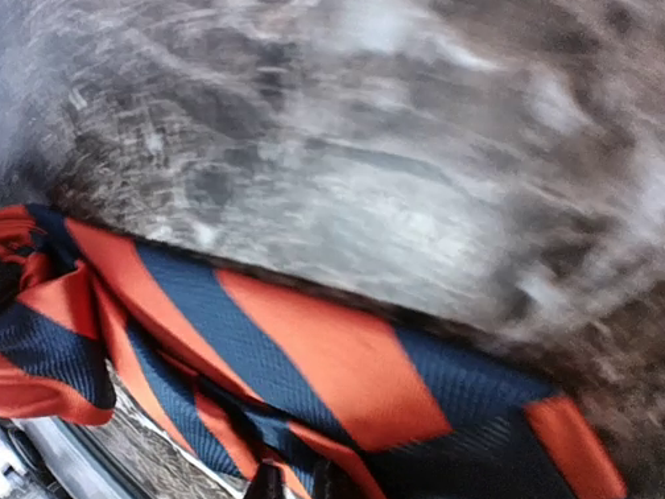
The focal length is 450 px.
Input: How do the spot at (214,391) and the spot at (74,202) compare, which is closer to the camera?
A) the spot at (74,202)
B) the spot at (214,391)
Output: B
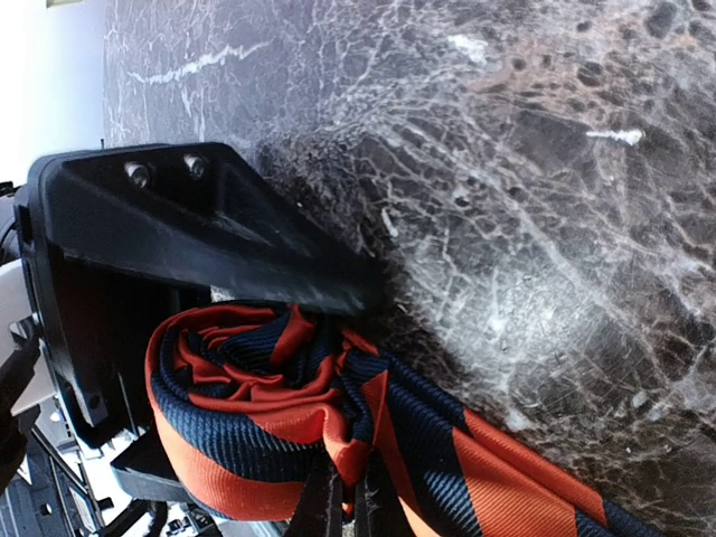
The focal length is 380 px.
Input: How do the spot at (272,497) and the spot at (99,140) compare, which is closer to the camera?
A) the spot at (272,497)
B) the spot at (99,140)
Output: A
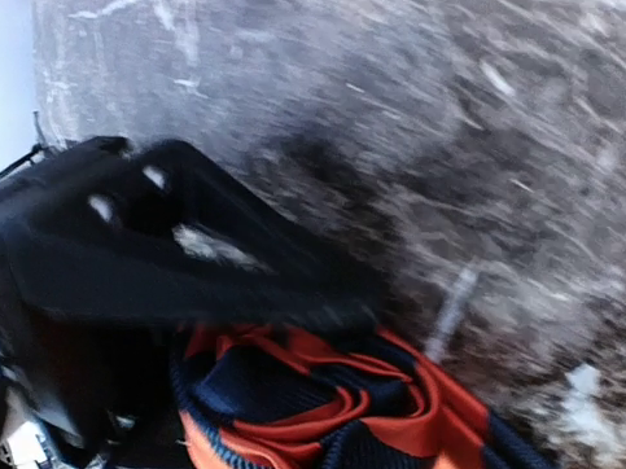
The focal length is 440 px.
Input: How do the spot at (305,112) and the spot at (408,91) compare, which is closer to the camera?
A) the spot at (408,91)
B) the spot at (305,112)
Output: A
